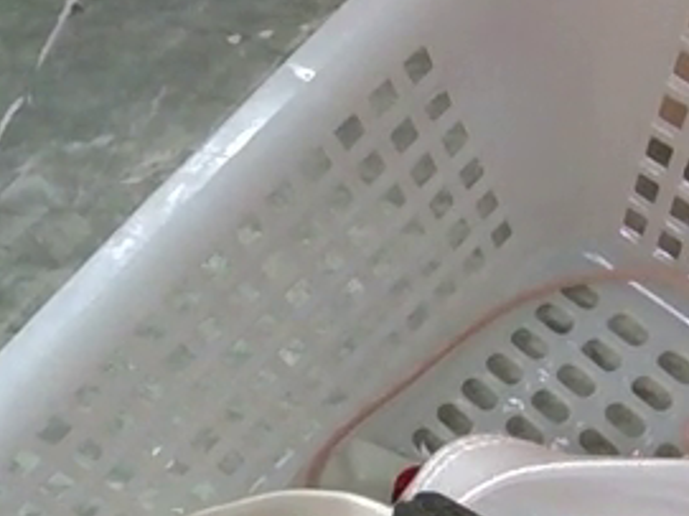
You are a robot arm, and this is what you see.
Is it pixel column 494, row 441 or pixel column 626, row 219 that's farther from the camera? pixel column 626, row 219
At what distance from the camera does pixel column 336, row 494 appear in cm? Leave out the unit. 28.3
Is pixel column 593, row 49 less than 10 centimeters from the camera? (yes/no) no
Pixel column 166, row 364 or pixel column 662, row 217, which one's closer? pixel column 166, row 364
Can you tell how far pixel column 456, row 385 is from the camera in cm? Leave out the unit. 31.3
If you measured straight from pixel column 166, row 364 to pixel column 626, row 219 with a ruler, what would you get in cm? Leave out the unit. 12.8
